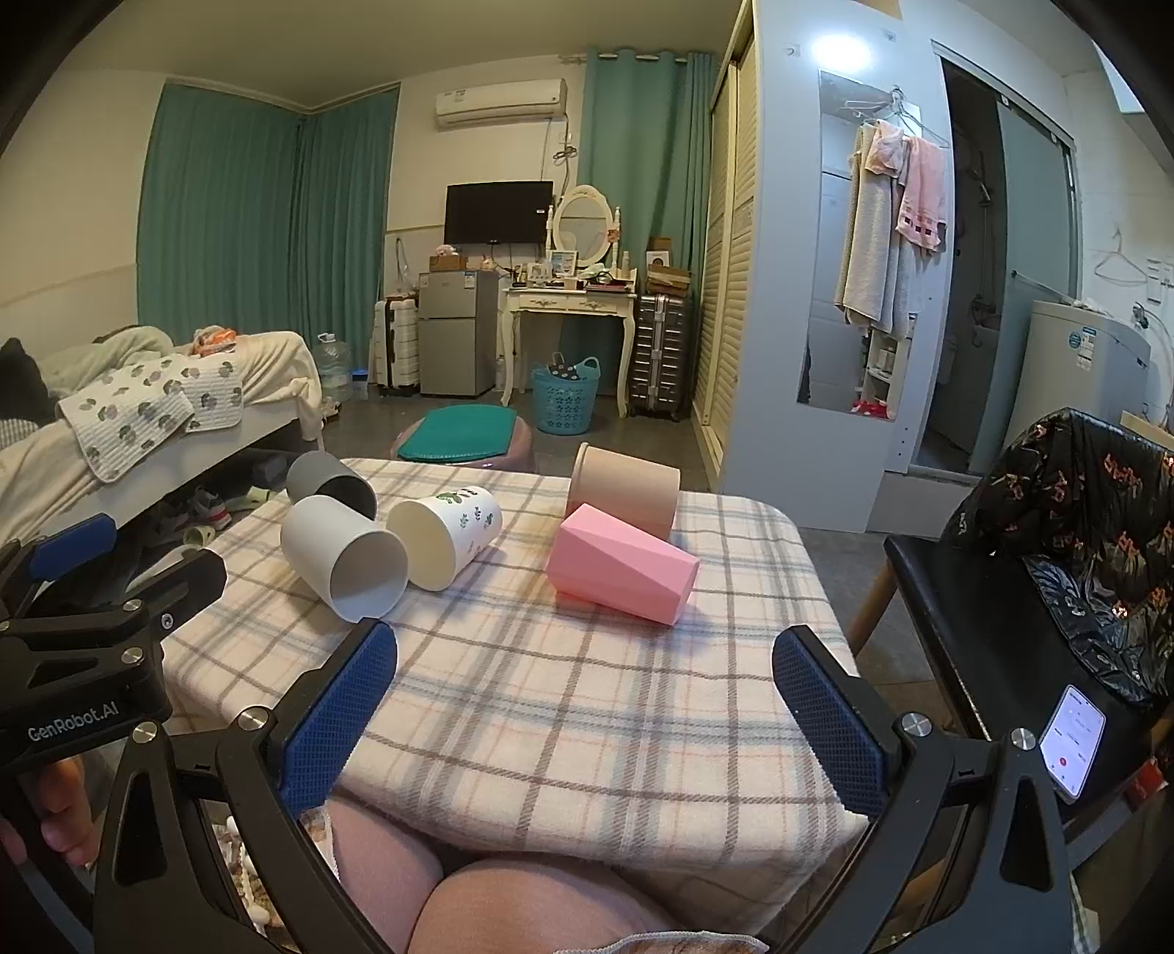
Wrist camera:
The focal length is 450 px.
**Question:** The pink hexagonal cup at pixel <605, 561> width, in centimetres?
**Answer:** 5.8 centimetres

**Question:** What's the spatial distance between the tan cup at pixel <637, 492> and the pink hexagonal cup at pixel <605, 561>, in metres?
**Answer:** 0.082 metres

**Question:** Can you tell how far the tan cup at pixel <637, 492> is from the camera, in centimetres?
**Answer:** 36.5 centimetres

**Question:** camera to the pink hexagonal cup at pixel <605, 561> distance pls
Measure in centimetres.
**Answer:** 30.4 centimetres

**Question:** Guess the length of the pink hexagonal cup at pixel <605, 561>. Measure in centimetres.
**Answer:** 9.9 centimetres

